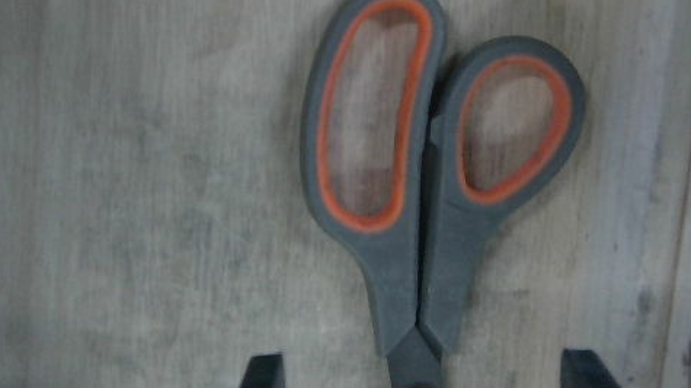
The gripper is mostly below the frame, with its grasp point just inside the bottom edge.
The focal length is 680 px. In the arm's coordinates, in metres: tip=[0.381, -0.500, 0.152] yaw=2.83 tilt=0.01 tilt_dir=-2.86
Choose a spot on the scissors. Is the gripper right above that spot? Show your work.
Scissors: pixel (418, 249)
Where the gripper would land: (413, 329)
Error right in the image ~ 0.002 m
Error up in the image ~ 0.024 m
Image right, in the arm's axes = (cos(yaw), sin(yaw)) = (cos(2.83), sin(2.83)) = (-0.952, 0.307)
Image up, in the arm's axes = (-sin(yaw), cos(yaw)) = (-0.307, -0.952)
Move = error right * image right + error up * image up = 0.002 * (-0.952, 0.307) + 0.024 * (-0.307, -0.952) = (-0.009, -0.022) m
Target = tip + move = (0.381, -0.500) + (-0.009, -0.022) = (0.372, -0.522) m
Length of the move = sqrt((-0.009)**2 + (-0.022)**2) = 0.024 m
Lined up (within 0.02 m)? 0.024 >= 0.02, so no
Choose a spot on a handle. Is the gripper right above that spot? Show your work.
Handle: pixel (383, 237)
Where the gripper would land: (413, 329)
Error right in the image ~ -0.008 m
Error up in the image ~ 0.029 m
Image right, in the arm's axes = (cos(yaw), sin(yaw)) = (cos(2.83), sin(2.83)) = (-0.952, 0.307)
Image up, in the arm's axes = (-sin(yaw), cos(yaw)) = (-0.307, -0.952)
Move = error right * image right + error up * image up = -0.008 * (-0.952, 0.307) + 0.029 * (-0.307, -0.952) = (-0.001, -0.030) m
Target = tip + move = (0.381, -0.500) + (-0.001, -0.030) = (0.380, -0.530) m
Length of the move = sqrt((-0.001)**2 + (-0.030)**2) = 0.030 m
Lined up (within 0.02 m)? 0.030 >= 0.02, so no
